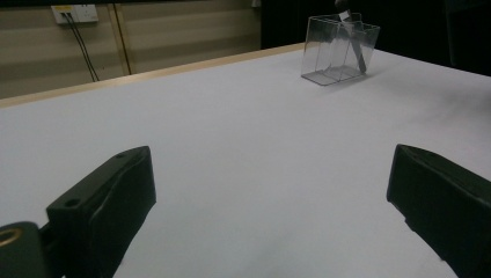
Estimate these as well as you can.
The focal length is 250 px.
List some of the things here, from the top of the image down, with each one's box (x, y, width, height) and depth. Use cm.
1. white power outlet: [51, 5, 47, 19], 114.9 cm
2. clear plastic holder: [301, 13, 79, 73], 39.8 cm

